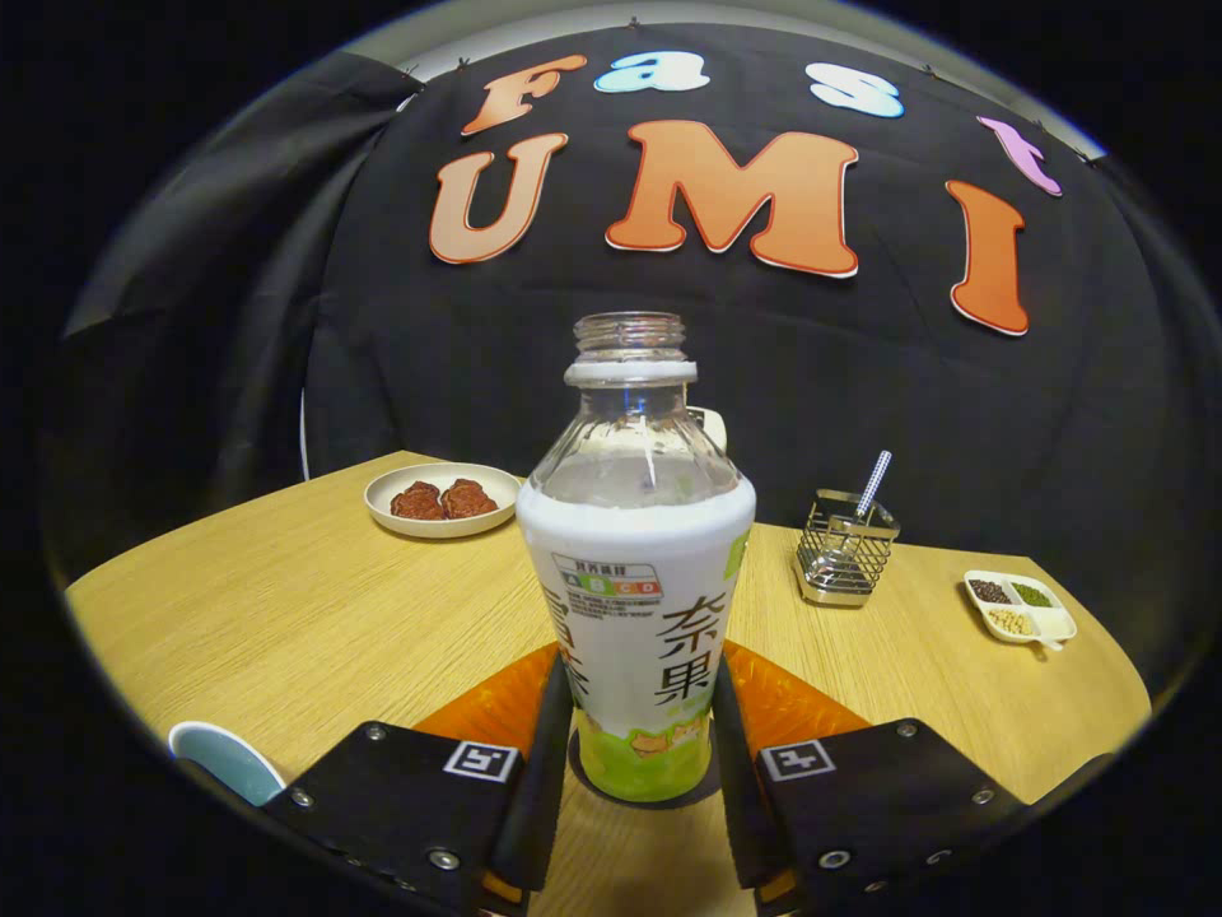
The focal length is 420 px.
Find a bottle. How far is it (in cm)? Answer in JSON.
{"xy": [637, 501], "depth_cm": 7.9}
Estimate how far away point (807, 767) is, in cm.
5.9
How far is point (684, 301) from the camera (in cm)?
48.7
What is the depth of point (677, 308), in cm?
49.2
